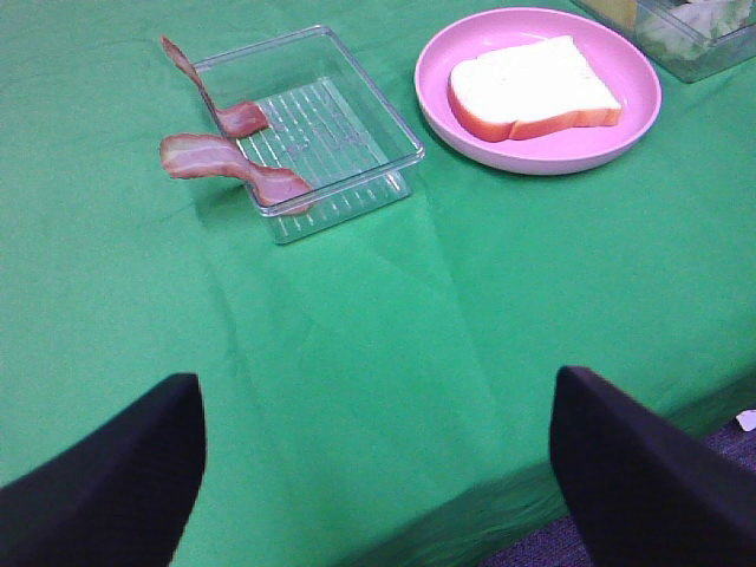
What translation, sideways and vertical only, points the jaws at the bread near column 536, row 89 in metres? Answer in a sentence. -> Slide 0.146 m to the right and 0.029 m up.
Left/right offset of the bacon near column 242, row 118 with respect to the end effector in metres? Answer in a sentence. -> I'd say 0.113 m to the left.
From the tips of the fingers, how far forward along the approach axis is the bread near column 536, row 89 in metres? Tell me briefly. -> 0.423 m more.
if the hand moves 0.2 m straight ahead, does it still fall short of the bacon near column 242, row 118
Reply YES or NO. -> YES
